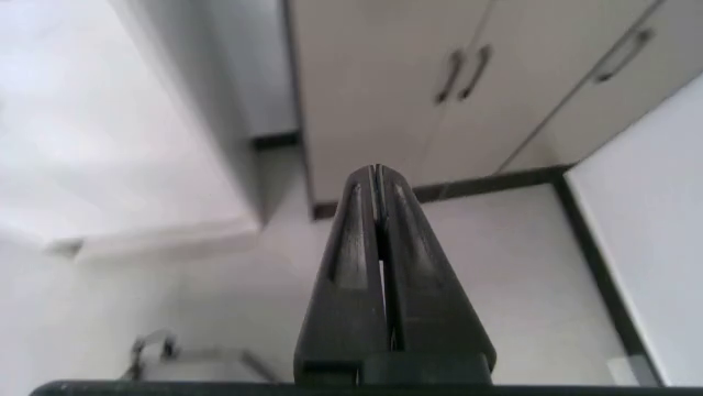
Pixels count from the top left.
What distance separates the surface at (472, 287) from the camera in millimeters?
Maybe 1191 millimeters.
